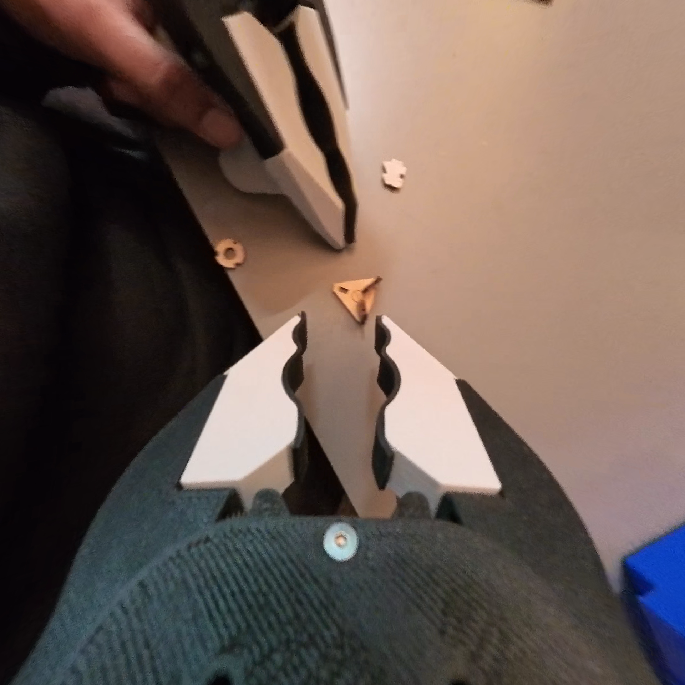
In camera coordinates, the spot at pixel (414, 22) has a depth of 0.183 meters.
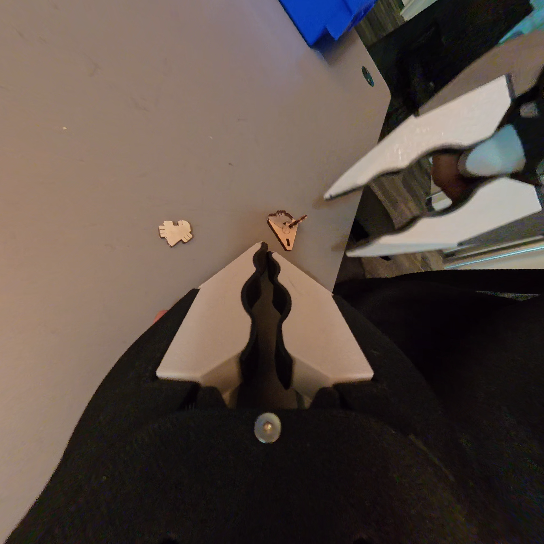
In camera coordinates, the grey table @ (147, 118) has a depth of 0.133 meters.
